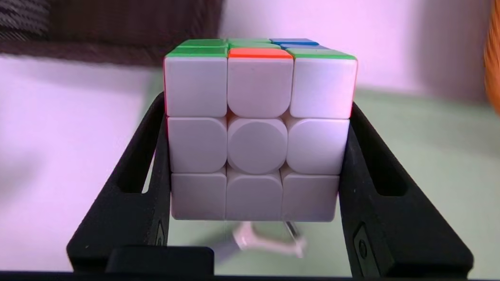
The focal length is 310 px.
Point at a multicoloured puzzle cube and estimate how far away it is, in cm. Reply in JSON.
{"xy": [257, 138], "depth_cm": 10.3}
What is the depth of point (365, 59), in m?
0.315
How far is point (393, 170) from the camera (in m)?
0.088
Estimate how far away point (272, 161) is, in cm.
10.5
